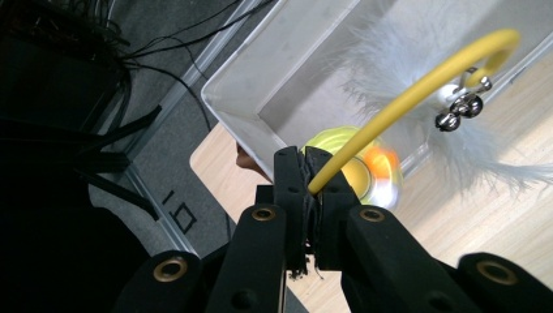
Operator: What's the distance to the point at [288, 172] from the camera position (centimeters)? Number only.
Robot: 10.4
Operator: What's the distance to the point at [172, 244] from the camera position (centimeters)? Number only.
Robot: 142.7
Operator: What's the distance to the point at [144, 132] from the camera position (centimeters)? Number only.
Robot: 150.3
Operator: What's the distance to the point at [519, 110] from the camera position (centimeters)? Number only.
Robot: 42.9
Operator: What's the distance to the point at [539, 108] from the camera position (centimeters)? Number only.
Robot: 42.1
Operator: What's the distance to the point at [69, 252] from the camera position (centimeters)? Number only.
Robot: 110.3
Operator: From the camera's point of view, is the point at [464, 235] more than 20 centimeters away? Reply YES or NO.
Robot: YES
